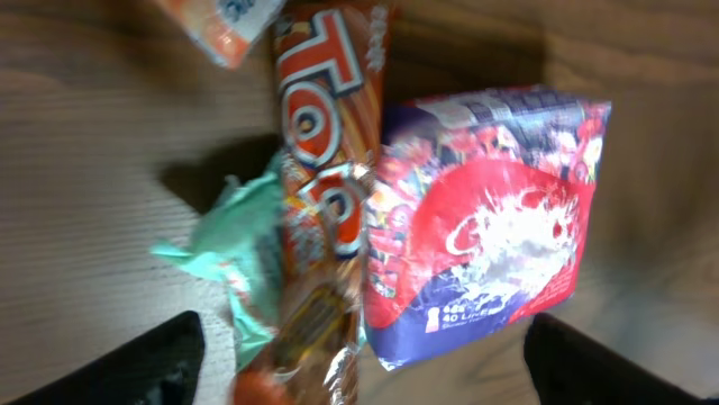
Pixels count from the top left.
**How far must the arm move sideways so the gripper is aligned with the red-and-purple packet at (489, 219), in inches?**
Right: 2 in.

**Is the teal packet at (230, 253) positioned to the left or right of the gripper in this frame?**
Left.

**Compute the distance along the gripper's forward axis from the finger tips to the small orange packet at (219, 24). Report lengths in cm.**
6 cm.

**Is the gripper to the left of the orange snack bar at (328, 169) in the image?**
No.

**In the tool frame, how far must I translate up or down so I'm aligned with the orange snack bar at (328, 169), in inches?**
Up: 1 in.

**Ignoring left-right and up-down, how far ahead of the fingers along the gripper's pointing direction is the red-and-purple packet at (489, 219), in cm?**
7 cm.

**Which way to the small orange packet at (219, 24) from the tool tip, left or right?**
Left.

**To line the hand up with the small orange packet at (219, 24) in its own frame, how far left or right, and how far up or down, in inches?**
Left: 2 in; up: 3 in.

